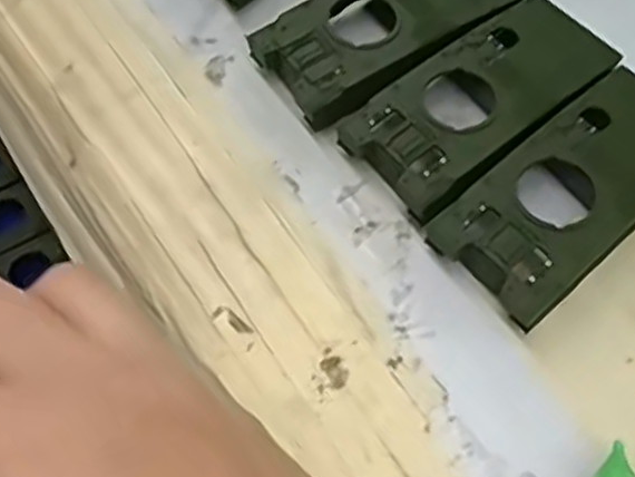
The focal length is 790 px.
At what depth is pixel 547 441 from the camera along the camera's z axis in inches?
9.70

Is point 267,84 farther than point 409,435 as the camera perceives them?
Yes

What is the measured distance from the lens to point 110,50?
0.322 m

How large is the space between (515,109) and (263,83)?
0.101m

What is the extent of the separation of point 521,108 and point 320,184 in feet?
0.257

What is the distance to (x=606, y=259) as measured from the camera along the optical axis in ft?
0.888

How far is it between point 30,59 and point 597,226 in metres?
0.230

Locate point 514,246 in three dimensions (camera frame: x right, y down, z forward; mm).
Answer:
(64, 3, 255)

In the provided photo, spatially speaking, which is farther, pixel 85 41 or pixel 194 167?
pixel 85 41

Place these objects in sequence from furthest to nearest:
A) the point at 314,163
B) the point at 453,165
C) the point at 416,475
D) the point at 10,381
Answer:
1. the point at 314,163
2. the point at 453,165
3. the point at 416,475
4. the point at 10,381

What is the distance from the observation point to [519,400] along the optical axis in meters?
0.252

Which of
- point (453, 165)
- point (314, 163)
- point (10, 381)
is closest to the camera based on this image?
point (10, 381)

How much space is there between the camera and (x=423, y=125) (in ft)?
0.919

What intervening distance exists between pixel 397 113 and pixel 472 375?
95mm

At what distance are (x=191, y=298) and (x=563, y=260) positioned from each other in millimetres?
124

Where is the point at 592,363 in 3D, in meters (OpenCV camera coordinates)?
(0.089, 0.041, 0.255)

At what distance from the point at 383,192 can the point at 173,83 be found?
0.097 m

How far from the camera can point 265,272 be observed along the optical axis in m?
0.279

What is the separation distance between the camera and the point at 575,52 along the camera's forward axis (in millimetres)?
296

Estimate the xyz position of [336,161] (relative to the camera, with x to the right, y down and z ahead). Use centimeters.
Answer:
(0.7, -2.9, 29.7)

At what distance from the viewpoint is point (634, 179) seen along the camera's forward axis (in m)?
0.266

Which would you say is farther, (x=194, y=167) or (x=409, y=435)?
(x=194, y=167)

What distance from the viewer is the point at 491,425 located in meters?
0.250
